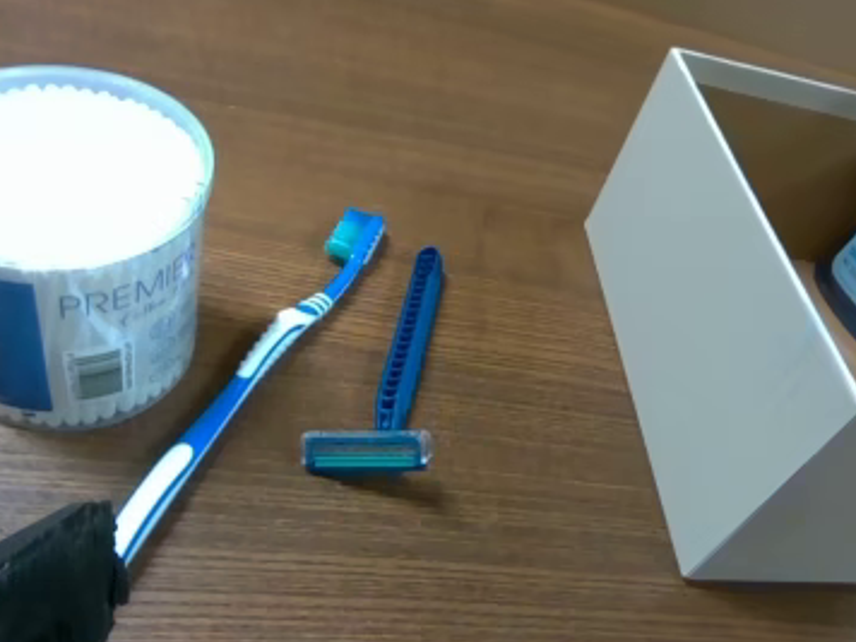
[INFO] closer object to fingertips the blue disposable razor at (388, 448) vs the blue-and-white toothbrush at (361, 227): The blue disposable razor
